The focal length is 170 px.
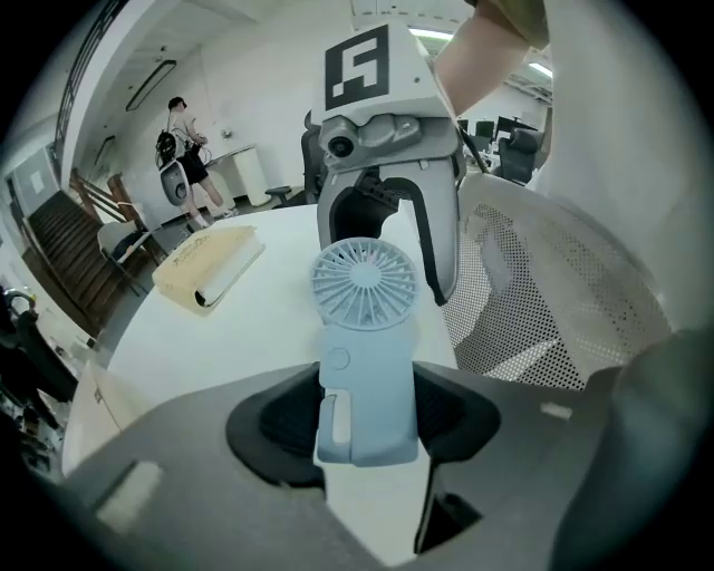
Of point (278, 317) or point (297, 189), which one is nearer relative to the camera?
point (278, 317)

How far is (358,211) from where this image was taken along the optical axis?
15.6cm

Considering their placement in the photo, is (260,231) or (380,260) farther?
(260,231)

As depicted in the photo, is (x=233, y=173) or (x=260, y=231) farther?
(x=233, y=173)

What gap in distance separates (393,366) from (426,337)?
9.9cm

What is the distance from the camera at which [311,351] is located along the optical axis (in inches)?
6.18

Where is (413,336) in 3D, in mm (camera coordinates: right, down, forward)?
(54, 58, 162)

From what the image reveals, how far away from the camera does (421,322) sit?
171mm

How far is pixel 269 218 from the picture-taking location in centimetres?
39.0

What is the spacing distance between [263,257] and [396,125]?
10.92 inches

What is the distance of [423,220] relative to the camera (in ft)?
0.323

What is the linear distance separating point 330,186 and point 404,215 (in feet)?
0.836

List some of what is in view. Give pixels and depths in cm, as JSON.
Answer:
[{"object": "pale blue fan", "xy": [365, 289], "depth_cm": 9.8}]

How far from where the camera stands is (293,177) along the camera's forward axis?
201.9cm

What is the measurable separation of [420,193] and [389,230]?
222 mm

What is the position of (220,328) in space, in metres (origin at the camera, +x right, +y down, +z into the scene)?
(-0.181, 0.063, 0.176)

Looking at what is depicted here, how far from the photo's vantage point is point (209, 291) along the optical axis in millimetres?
189

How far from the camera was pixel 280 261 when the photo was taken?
0.849ft
